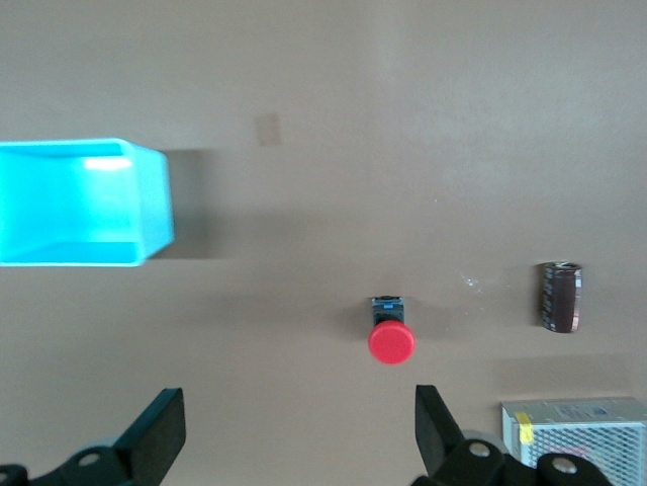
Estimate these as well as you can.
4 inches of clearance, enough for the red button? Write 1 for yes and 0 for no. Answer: 1
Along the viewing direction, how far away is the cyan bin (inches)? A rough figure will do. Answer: approximately 16 inches
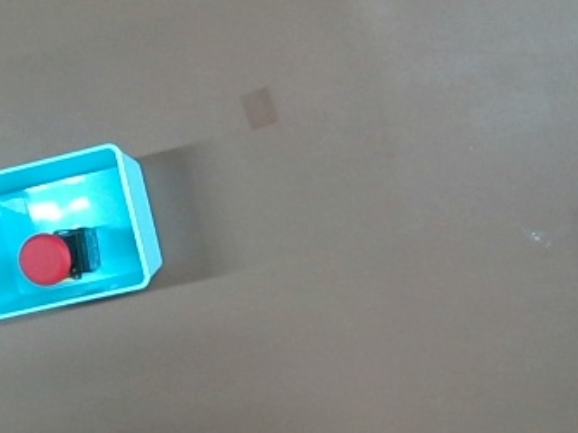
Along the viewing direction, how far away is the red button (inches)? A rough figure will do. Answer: approximately 19 inches
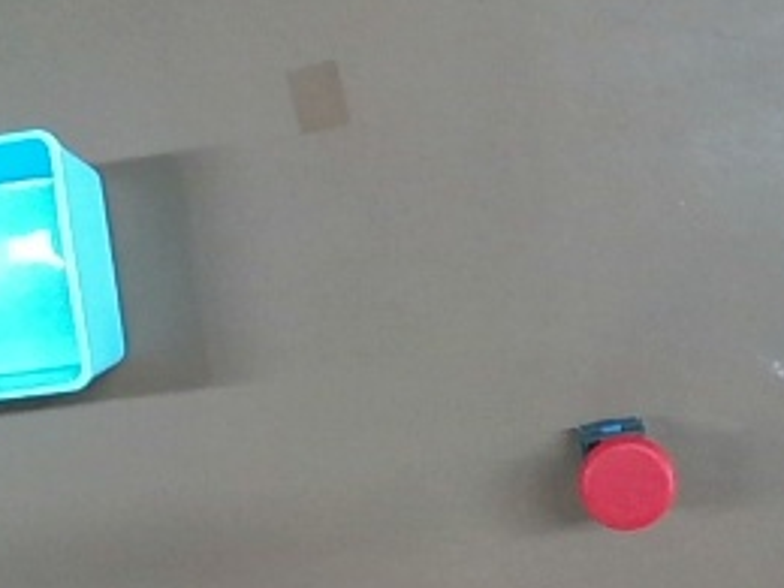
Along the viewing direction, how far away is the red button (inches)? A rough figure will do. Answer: approximately 18 inches
